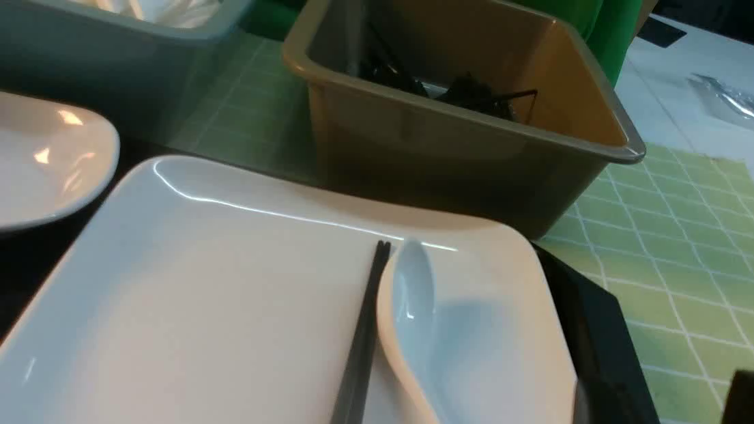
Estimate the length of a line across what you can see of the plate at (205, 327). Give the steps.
True span ≈ 25.1 cm
Opposite edges: (16, 323), (559, 323)
Span in pixels = 559 - 16 = 543 px
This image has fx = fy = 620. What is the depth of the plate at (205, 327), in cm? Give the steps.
Depth = focal length · true span / span in pixels = 620 · 25.1 / 543 = 28.7 cm
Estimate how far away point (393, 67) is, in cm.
58.0
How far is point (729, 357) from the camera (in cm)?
38.8
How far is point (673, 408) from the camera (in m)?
0.338
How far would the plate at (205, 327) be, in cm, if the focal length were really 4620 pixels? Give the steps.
Depth = focal length · true span / span in pixels = 4620 · 25.1 / 543 = 213.6 cm
